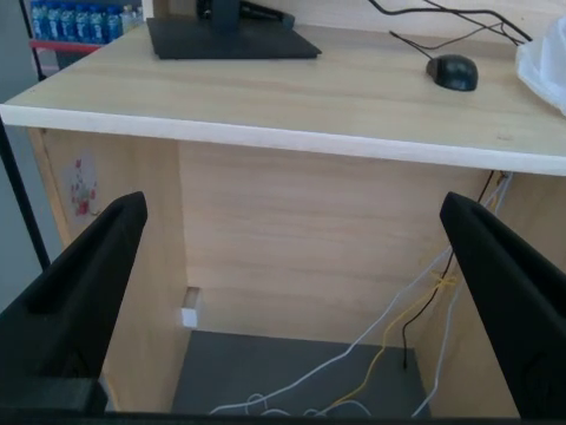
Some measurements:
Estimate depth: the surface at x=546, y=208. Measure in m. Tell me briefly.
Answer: Looks like 0.77 metres.
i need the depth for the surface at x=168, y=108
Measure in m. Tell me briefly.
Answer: The surface at x=168, y=108 sits about 0.36 metres away.
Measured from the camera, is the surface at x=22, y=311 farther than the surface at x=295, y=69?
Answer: no
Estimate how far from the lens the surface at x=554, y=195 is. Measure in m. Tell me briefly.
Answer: 0.75 metres, roughly.
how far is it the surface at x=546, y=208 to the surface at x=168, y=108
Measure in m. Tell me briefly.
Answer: Best guess: 0.74 metres.
